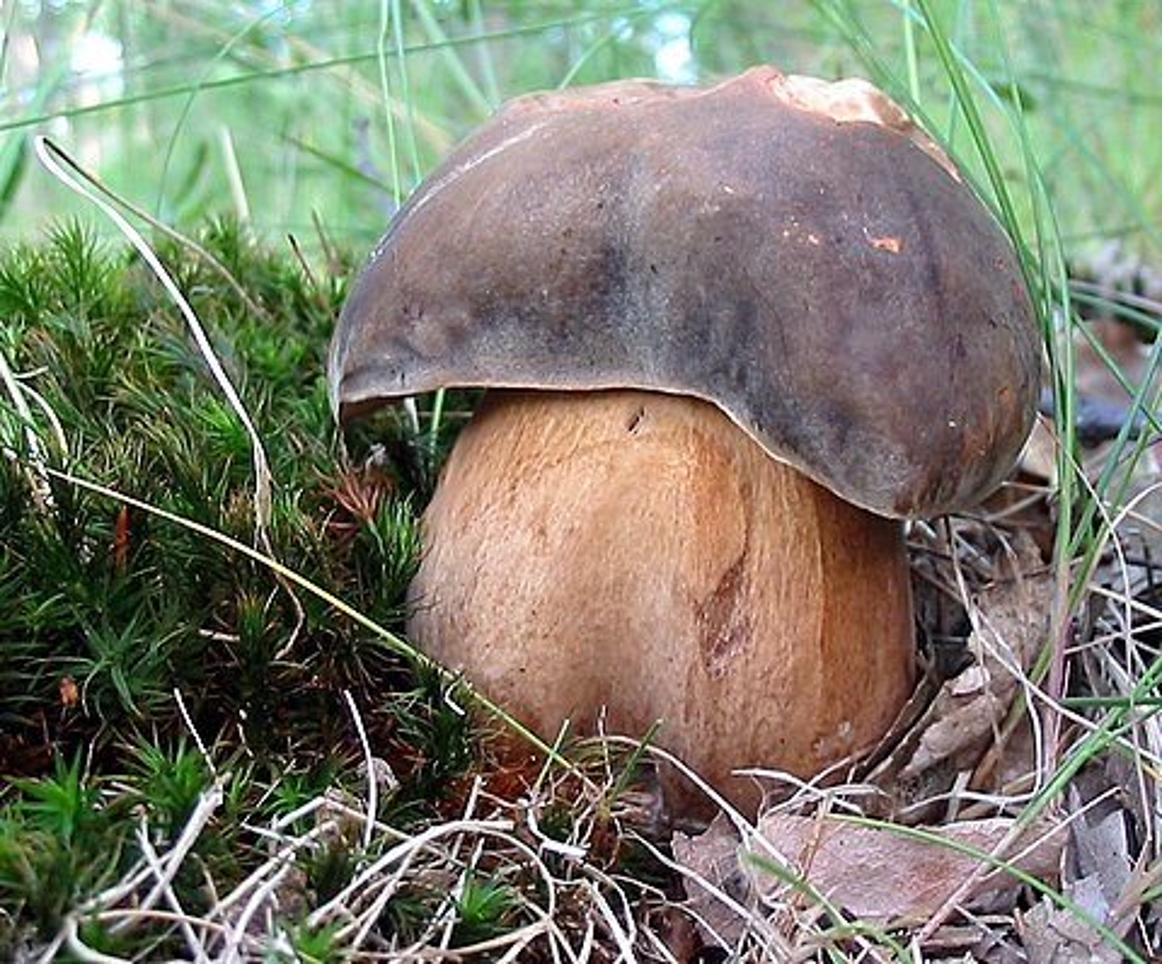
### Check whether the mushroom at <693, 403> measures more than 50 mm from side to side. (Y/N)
Y.

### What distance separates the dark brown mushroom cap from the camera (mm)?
244

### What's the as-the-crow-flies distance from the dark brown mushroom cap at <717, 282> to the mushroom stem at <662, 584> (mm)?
46

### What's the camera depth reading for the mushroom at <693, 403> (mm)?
263

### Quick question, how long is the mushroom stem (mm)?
74

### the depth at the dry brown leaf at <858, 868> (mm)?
244

